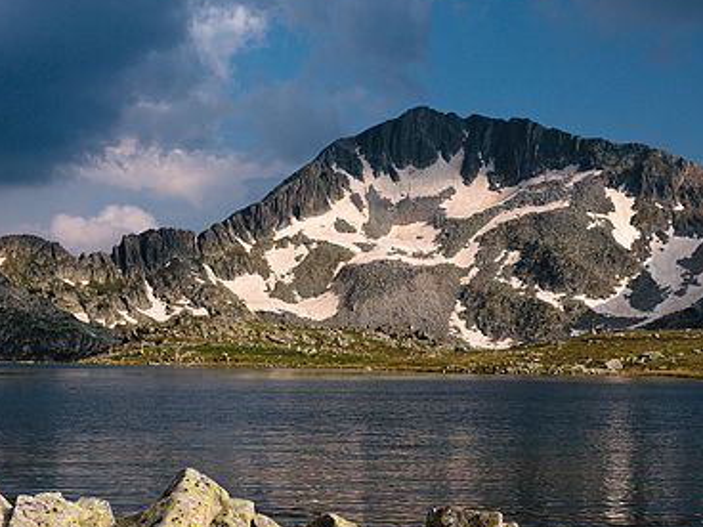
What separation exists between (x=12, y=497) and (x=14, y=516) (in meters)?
38.3

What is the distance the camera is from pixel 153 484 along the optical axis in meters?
70.4

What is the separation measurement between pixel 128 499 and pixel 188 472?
3459 cm

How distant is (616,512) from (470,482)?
14.3 m

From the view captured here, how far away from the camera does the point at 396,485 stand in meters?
71.1

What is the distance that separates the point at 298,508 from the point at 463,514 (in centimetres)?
2362

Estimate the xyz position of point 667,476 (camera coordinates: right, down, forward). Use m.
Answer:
(25.10, 17.00, 78.56)

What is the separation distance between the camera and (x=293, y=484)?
70.9 m

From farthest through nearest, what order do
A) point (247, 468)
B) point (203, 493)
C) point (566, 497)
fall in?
point (247, 468) → point (566, 497) → point (203, 493)

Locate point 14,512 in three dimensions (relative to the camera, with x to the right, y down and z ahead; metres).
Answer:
(-9.06, 6.73, 26.62)

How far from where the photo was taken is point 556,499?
218 feet

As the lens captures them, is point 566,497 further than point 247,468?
No

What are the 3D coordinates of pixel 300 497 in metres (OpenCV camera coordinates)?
(-3.31, 15.37, 64.74)

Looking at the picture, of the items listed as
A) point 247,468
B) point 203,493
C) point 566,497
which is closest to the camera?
point 203,493

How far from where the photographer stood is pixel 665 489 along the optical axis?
71.5 meters

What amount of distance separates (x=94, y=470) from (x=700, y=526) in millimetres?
45018

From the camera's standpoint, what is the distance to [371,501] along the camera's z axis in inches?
2516

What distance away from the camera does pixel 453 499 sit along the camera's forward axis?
65.2 m

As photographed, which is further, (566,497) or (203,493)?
(566,497)

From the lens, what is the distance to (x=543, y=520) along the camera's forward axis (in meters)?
58.1

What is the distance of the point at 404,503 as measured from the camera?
6327 cm

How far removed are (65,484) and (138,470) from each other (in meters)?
8.74
